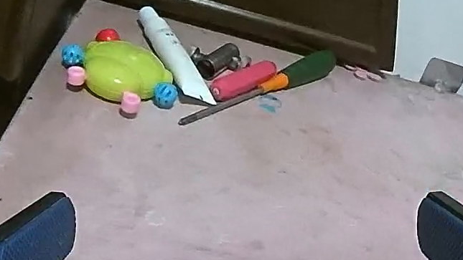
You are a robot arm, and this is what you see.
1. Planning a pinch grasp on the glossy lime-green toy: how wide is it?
2 inches
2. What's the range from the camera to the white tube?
18 inches
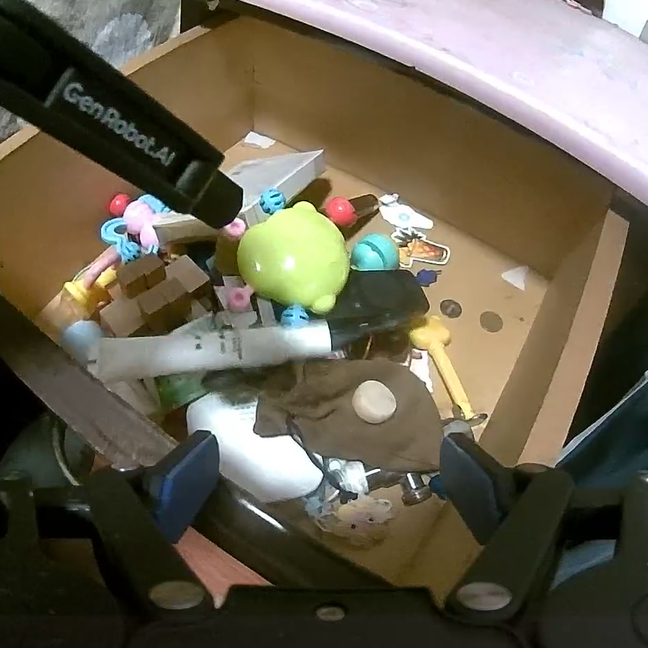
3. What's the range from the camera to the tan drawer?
16 inches
